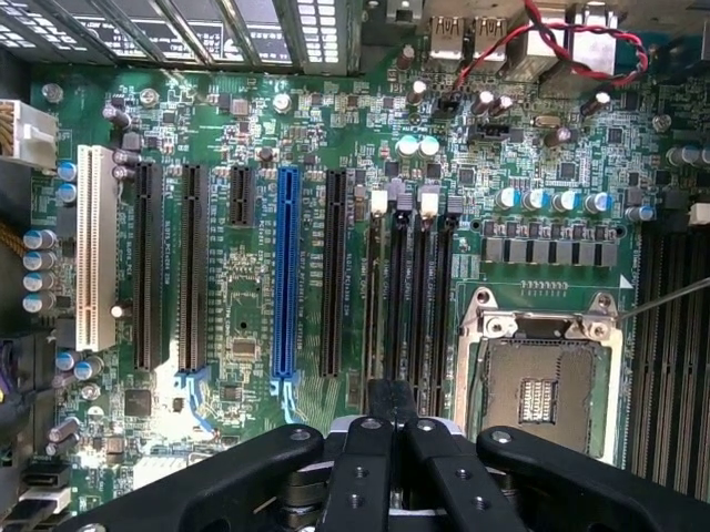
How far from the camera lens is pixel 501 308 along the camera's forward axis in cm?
19.9

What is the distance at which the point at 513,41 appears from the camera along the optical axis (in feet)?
0.580

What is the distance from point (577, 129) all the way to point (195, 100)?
17.2 centimetres

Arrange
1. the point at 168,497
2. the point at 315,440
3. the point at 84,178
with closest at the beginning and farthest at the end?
the point at 168,497, the point at 315,440, the point at 84,178

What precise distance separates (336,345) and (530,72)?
0.473 ft

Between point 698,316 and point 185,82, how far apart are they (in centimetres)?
25.7

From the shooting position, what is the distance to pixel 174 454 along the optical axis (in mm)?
200

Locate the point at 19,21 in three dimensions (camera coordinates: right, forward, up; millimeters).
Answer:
(-122, 157, 91)

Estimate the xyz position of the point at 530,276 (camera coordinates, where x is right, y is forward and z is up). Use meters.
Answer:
(0.081, 0.198, -0.002)

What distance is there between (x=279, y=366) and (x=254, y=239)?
5.7 centimetres

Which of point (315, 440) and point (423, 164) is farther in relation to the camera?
point (423, 164)

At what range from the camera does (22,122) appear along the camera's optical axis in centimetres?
17.0

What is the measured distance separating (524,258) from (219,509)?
159 millimetres

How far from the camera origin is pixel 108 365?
198 mm

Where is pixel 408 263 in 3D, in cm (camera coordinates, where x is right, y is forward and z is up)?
(2.4, 19.6, 0.4)

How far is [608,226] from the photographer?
7.79 inches

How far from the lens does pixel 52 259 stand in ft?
0.634

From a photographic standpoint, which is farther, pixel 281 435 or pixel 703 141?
pixel 703 141

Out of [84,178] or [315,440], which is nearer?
[315,440]

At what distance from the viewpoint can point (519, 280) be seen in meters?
0.198

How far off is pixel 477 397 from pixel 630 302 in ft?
0.274

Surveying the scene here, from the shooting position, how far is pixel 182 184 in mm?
187

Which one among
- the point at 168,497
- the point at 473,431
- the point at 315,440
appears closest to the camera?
the point at 168,497
